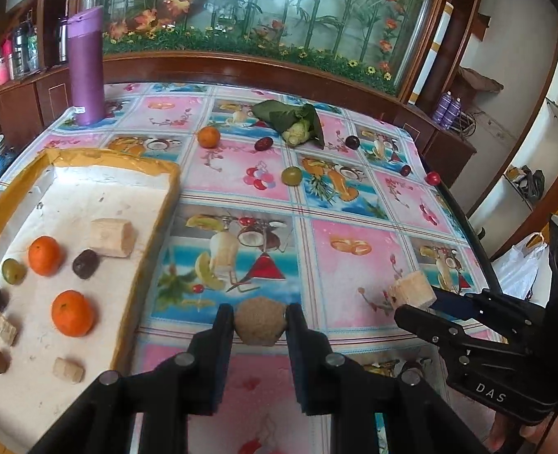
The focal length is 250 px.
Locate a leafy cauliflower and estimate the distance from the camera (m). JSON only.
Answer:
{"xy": [297, 124], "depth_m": 0.372}

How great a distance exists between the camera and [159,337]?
0.515 ft

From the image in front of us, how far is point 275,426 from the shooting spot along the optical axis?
134 mm

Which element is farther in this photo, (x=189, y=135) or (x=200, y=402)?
(x=189, y=135)

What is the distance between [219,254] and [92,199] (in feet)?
0.516

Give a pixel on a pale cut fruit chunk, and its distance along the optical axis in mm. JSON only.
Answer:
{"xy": [260, 320], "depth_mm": 107}

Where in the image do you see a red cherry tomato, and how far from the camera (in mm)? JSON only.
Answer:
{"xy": [432, 178], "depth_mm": 450}

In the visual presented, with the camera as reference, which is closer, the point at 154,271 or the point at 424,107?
the point at 154,271

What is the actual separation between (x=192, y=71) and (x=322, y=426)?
1299 millimetres

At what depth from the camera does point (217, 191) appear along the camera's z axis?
0.902 ft

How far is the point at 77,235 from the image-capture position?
188mm

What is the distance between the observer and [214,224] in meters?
0.242

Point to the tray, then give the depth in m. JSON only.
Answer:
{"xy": [155, 225], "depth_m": 0.172}

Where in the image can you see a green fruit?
(13, 271)

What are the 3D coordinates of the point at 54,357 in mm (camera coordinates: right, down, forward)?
(-166, 94, 113)

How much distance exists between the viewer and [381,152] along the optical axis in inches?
18.83

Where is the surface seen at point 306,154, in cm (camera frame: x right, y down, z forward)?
(4.5, -11.3, 38.7)

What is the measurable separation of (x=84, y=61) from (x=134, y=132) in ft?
0.555

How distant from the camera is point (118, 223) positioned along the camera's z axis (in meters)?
0.173

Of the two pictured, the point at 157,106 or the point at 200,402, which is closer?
the point at 200,402

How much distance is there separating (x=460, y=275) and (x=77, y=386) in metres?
0.448

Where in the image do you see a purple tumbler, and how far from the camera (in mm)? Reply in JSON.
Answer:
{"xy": [86, 67], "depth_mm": 260}

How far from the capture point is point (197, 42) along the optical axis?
93.5cm
